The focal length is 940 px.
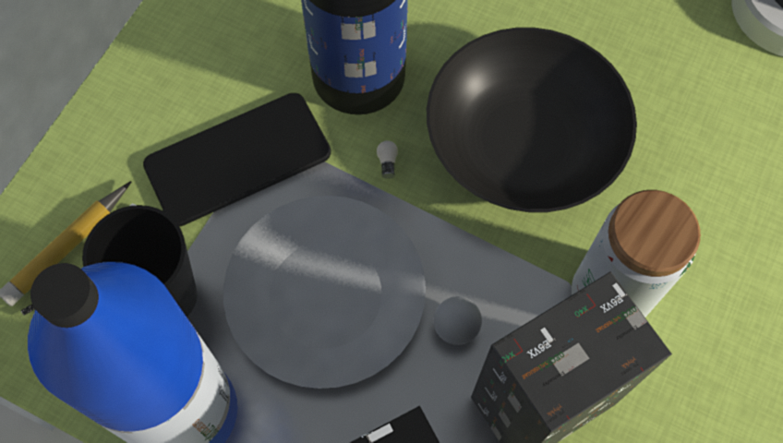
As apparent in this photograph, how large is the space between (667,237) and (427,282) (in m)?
0.222

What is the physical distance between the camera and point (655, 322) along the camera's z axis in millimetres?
794

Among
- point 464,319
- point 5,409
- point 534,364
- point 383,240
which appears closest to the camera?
point 534,364

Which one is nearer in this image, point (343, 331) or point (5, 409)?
point (343, 331)

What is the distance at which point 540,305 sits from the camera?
799mm

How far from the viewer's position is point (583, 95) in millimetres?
859

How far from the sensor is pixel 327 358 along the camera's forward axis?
2.534 feet

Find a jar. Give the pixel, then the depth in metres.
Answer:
(643, 246), 0.659 metres

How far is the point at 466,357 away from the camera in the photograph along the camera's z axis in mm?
782

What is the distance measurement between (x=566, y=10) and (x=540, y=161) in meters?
0.170

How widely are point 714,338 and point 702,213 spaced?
0.373ft

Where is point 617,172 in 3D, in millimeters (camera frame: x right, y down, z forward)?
(192, -42, 797)

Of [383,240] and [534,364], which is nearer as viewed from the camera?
[534,364]

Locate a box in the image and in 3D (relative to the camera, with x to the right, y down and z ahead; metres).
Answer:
(567,365), at (0.114, 0.094, 0.609)

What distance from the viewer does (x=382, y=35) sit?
29.95 inches

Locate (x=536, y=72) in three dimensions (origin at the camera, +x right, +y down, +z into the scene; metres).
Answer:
(0.135, -0.138, 0.870)

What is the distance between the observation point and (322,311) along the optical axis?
793mm

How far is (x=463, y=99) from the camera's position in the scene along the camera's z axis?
0.858 metres

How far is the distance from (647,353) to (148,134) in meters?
0.491
